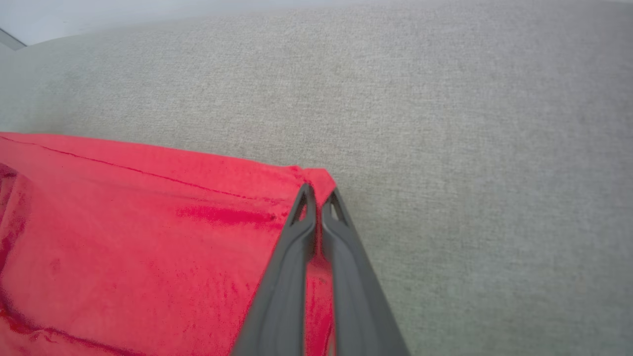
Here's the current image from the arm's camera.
does pixel (x=411, y=48) sit closer to the lens than pixel (x=151, y=321) does
(Y/N)
Answer: N
Looking at this photo, what's the depth of pixel (x=489, y=246)? In cm, please.
Answer: 14.2
Pixel (x=525, y=47) is how far from the camera? In cm, please.
Answer: 19.4
Between pixel (x=525, y=47) and pixel (x=151, y=321), how far is it? In cm, please.
Answer: 35.9
How long would a straight line from pixel (x=411, y=48) to pixel (x=162, y=154) be? In cm, please.
Answer: 23.4
please estimate depth for pixel (x=130, y=312)
In cm, please.
Answer: 16.7
